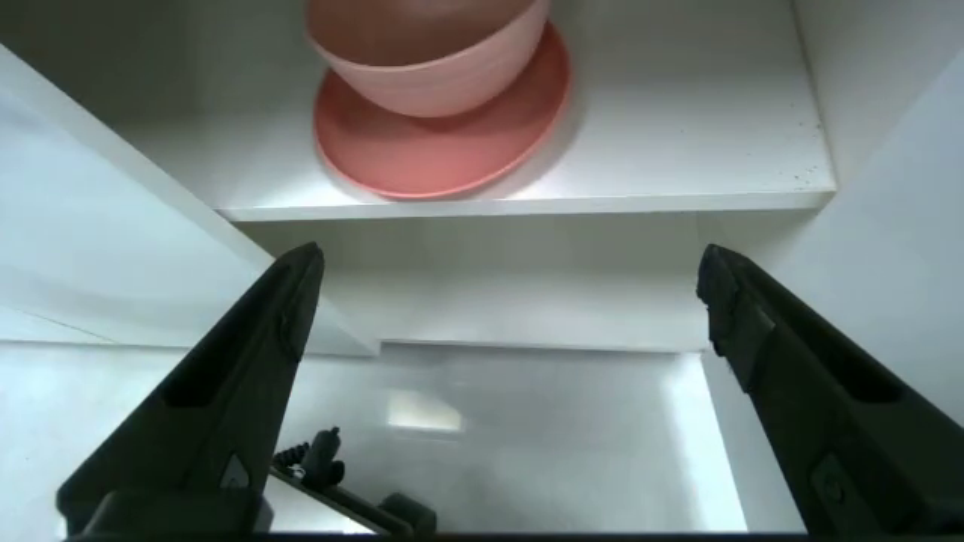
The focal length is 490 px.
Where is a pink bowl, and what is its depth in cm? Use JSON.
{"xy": [449, 35], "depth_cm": 31.7}
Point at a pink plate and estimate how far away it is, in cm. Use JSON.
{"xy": [413, 158], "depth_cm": 28.6}
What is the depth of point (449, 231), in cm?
60.6
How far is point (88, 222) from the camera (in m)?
0.295
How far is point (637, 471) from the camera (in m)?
0.585
